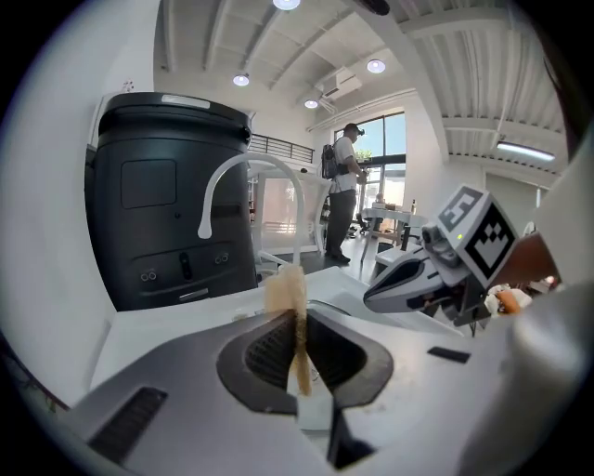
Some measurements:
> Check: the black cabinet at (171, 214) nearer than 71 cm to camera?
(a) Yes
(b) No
(a)
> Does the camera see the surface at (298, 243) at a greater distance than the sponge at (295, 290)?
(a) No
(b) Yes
(b)
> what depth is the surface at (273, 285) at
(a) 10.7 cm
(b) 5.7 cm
(a)
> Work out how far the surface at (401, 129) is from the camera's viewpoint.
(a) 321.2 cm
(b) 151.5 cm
(a)
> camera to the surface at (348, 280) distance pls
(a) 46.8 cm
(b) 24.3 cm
(a)
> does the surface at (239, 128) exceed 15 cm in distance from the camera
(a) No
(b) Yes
(b)
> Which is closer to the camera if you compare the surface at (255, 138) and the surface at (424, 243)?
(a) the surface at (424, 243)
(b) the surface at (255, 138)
(a)
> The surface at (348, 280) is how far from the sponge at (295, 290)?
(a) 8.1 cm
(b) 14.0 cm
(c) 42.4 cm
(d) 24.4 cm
(c)
